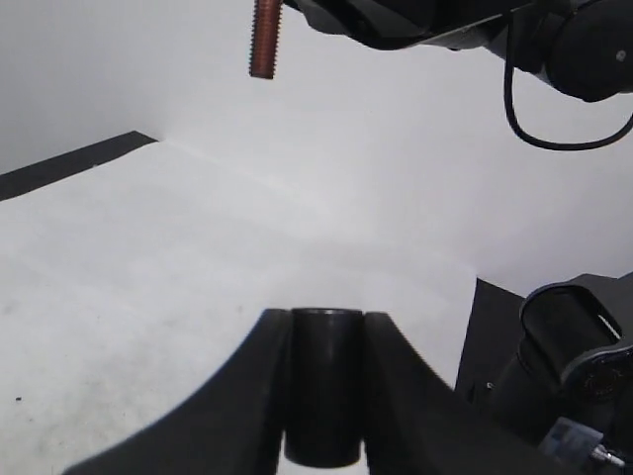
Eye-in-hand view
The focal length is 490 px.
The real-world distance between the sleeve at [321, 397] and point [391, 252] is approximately 64.5 cm.
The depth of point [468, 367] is 56.9 cm.
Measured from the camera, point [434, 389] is 8.2 cm away.
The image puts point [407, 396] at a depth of 8.0 cm.
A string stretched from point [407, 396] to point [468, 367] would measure 53.5 cm.
